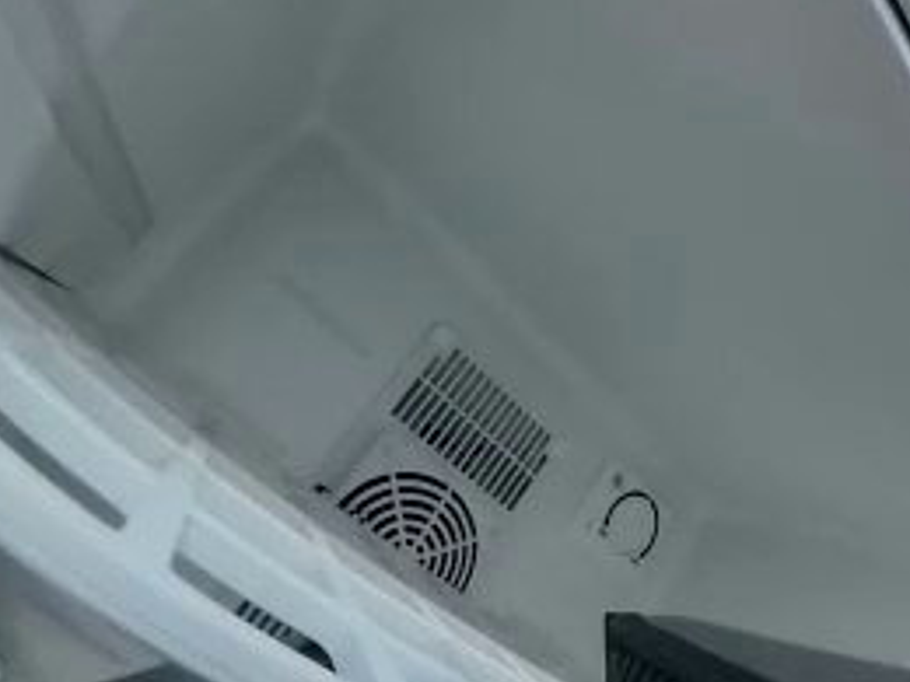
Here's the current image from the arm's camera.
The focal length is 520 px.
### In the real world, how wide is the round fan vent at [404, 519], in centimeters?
3.9

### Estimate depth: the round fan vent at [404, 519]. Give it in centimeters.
22.8

